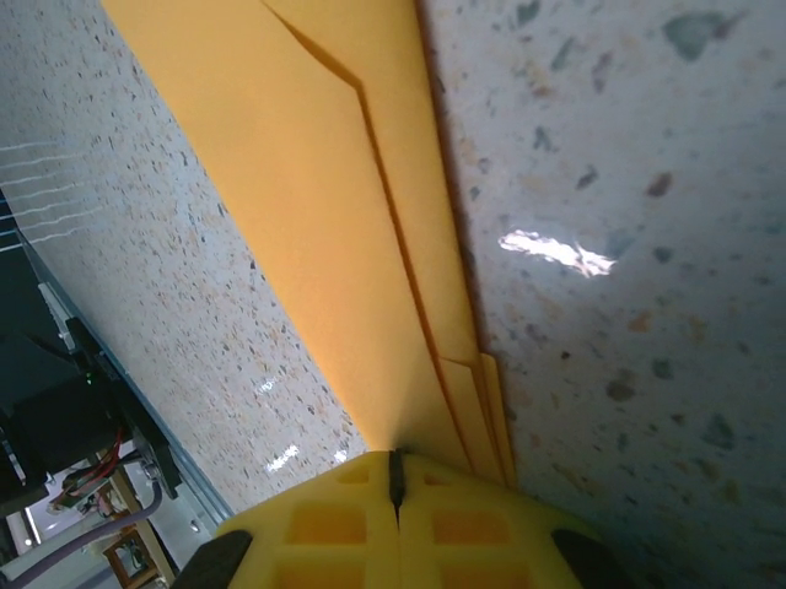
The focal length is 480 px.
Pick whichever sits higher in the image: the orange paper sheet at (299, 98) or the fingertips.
The orange paper sheet at (299, 98)
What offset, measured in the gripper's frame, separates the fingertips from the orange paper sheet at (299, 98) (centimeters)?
Left by 1.5 cm; up by 6.8 cm; forward by 0.6 cm
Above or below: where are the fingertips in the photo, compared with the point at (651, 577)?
Above
